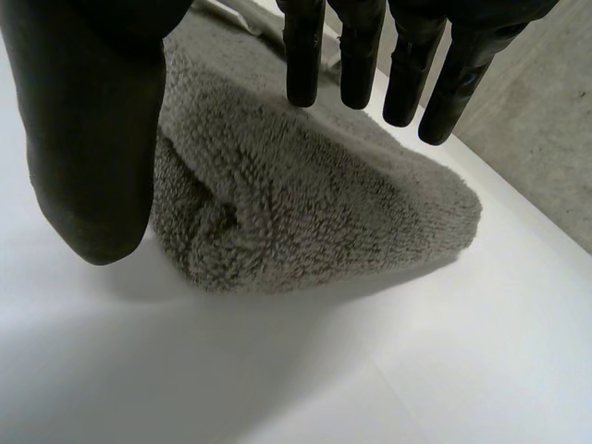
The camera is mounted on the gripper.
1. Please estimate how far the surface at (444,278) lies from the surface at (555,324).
5.1 inches
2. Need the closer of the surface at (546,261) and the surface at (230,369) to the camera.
the surface at (230,369)
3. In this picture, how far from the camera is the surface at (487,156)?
23.9 inches
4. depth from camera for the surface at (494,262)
13.3 inches
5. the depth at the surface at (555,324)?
12.5 inches
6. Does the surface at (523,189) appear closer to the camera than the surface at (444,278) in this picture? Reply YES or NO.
NO
